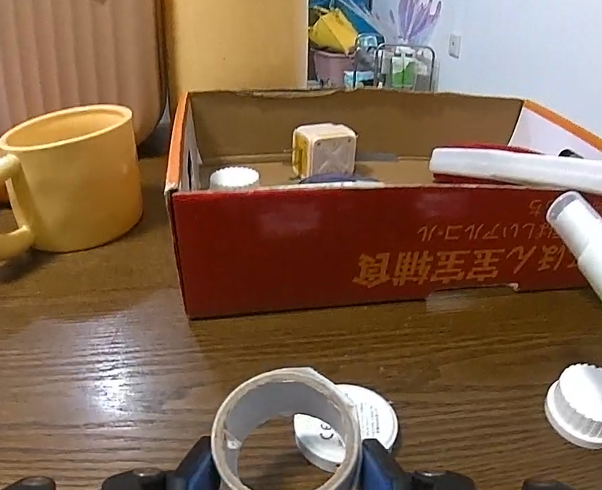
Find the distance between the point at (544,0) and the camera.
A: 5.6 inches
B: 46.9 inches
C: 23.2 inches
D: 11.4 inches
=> B: 46.9 inches
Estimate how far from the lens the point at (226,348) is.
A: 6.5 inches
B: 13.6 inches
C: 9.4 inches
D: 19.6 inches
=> C: 9.4 inches
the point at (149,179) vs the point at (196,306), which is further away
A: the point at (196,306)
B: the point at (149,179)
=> B: the point at (149,179)
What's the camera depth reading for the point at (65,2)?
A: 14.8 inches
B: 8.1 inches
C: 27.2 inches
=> A: 14.8 inches
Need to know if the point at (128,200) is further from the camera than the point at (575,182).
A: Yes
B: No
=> A: Yes
